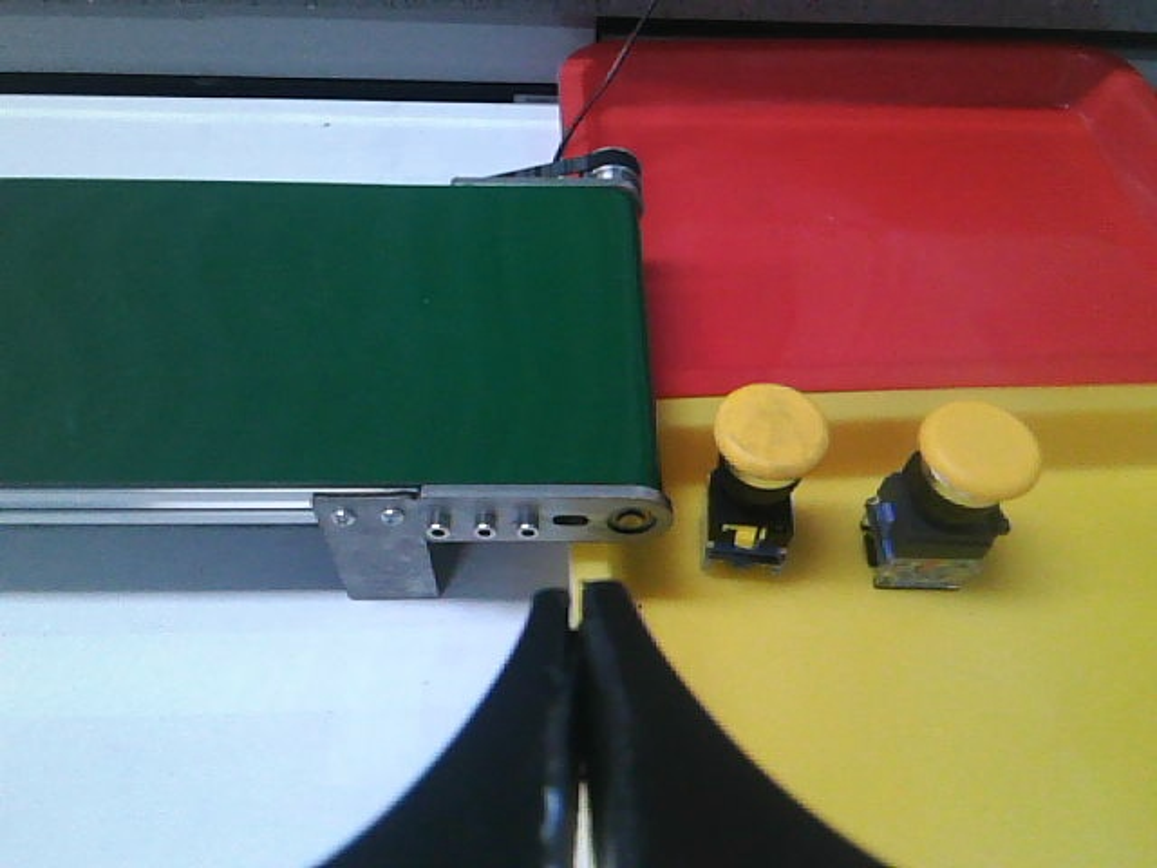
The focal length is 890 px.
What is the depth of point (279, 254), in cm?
34.2
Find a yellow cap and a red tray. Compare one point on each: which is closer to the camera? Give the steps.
Yellow cap: pixel (769, 425), depth ≈ 28.8 cm
Red tray: pixel (881, 216), depth ≈ 46.8 cm
Comparison: 28.8 < 46.8
Closer to the camera: yellow cap
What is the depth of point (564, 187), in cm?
37.0
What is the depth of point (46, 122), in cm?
50.8
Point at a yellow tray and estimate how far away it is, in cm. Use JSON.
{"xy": [969, 727], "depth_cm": 30.4}
